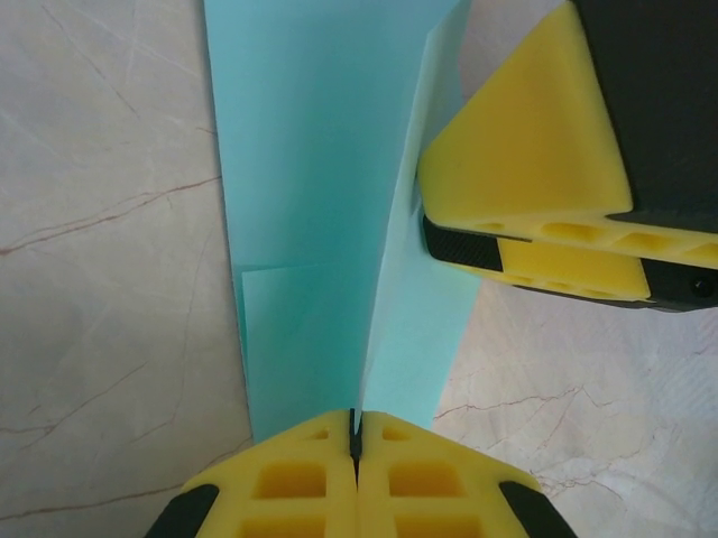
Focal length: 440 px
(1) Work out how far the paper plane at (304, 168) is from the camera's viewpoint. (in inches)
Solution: About 4.3 in.
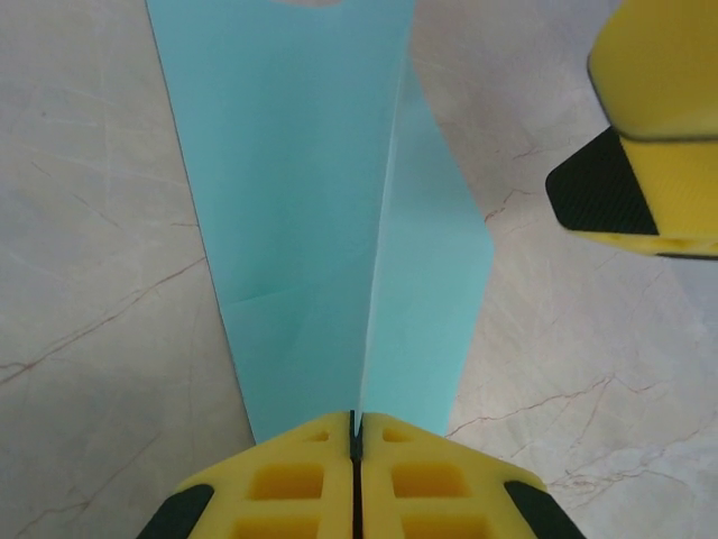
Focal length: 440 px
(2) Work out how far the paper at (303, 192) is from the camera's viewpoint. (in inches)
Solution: About 5.1 in.
